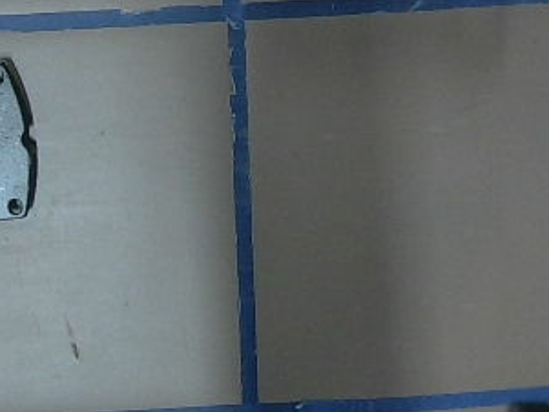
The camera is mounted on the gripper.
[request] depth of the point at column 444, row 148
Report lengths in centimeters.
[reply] 50.1 cm.
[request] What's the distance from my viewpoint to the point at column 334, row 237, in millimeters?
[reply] 506 mm.
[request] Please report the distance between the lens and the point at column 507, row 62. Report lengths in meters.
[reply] 0.493 m.
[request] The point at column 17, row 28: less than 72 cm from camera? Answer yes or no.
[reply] Yes.
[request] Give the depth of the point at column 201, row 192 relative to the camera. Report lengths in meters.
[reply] 0.489 m.
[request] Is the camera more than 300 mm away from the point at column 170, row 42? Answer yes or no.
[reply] Yes.
